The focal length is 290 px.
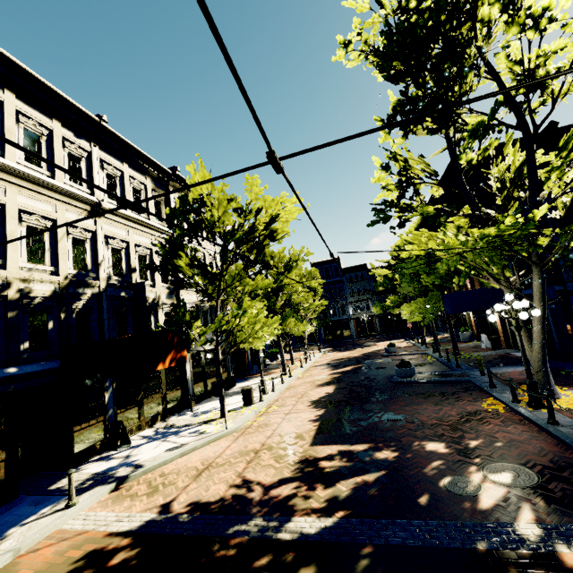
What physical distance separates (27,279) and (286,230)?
33.7ft

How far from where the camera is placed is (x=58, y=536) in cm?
642

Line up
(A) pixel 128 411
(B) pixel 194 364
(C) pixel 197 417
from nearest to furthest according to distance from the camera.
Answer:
(A) pixel 128 411, (C) pixel 197 417, (B) pixel 194 364

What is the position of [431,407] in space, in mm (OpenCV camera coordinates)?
(5550, 4628, 10930)

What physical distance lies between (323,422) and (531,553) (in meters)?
7.32

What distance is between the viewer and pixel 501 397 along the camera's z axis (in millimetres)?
10430

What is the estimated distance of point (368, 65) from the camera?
1275 centimetres

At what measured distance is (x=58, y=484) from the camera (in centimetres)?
877

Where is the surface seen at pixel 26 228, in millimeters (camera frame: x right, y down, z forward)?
(-9050, -2009, 9969)

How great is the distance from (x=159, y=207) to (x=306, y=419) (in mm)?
14387

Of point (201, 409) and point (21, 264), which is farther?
point (201, 409)

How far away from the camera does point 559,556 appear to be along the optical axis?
417cm

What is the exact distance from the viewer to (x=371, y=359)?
2445cm

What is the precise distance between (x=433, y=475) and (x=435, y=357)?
50.2 feet

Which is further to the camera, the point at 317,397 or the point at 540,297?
the point at 317,397

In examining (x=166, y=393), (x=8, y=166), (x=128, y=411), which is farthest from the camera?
(x=166, y=393)

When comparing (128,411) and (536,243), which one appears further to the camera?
(128,411)

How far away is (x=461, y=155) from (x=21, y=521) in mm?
16094

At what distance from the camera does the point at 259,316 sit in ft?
47.1

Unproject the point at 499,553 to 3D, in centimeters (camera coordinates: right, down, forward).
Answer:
(324, 407, 436)

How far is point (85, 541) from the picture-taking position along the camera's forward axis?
241 inches

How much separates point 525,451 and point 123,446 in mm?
13268

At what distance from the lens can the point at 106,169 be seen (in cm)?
1373
